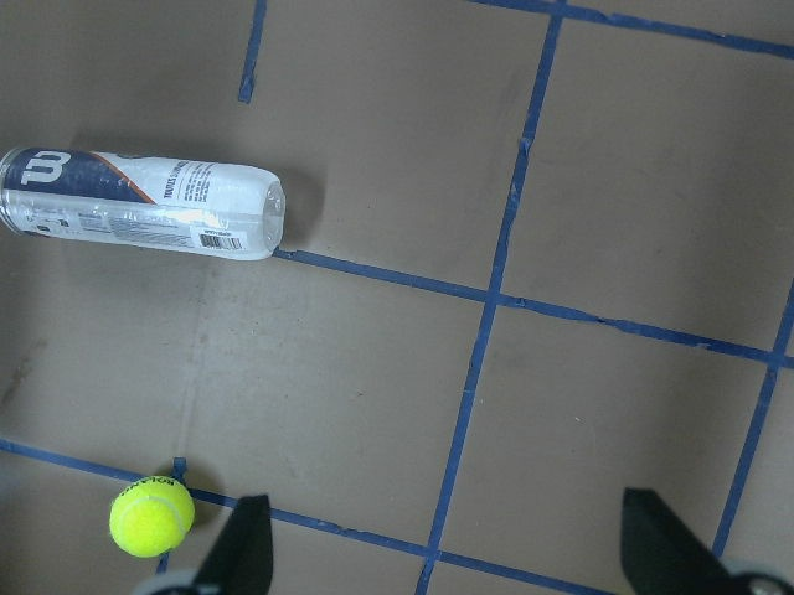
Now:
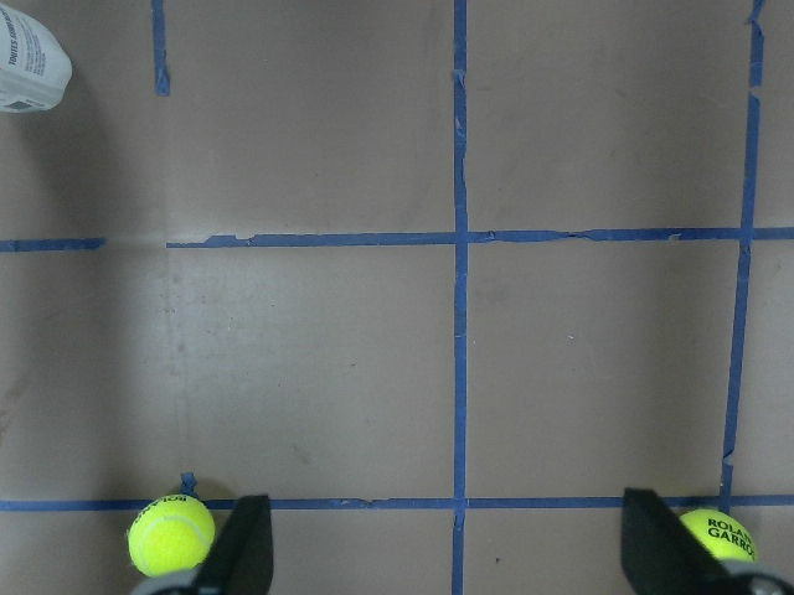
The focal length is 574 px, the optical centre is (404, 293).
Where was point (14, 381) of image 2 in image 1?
[44, 332]
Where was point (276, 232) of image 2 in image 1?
[317, 252]
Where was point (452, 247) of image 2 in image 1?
[481, 304]
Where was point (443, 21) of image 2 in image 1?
[522, 90]
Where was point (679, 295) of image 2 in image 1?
[694, 404]
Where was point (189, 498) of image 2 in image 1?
[176, 483]
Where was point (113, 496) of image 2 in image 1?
[103, 461]
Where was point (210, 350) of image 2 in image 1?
[229, 347]
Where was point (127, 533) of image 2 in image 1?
[111, 503]
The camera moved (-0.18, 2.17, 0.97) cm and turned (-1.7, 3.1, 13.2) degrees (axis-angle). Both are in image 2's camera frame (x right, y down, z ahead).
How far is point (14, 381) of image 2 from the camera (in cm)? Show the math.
In image 1: (44, 332)
Lens distortion: small
Corrected for the turn = (44, 332) rotated by (1.7, -3.1, -13.2) degrees = (18, 404)
Parallax in y = 404 - 381 = 23 px
Pixels from centre = 404 - 293 = 111 px
Depth = (focal length * move down - pixels from centre * move ahead) / parallax = (574 * 2.17 - 111 * 0.97) / 23 = (1245.58 - 107.67) / 23 = 1137.91 / 23 = 49.5 cm
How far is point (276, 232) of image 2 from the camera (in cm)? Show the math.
In image 1: (317, 252)
Lens distortion: small
Corrected for the turn = (317, 252) rotated by (1.7, -3.1, -13.2) degrees = (276, 259)
Parallax in y = 259 - 232 = 27 px
Pixels from centre = 259 - 293 = -34 px
Depth = (focal length * move down - pixels from centre * move ahead) / parallax = (574 * 2.17 - (-34) * 0.97) / 27 = (1245.58 - (-32.98)) / 27 = 1278.56 / 27 = 47.4 cm
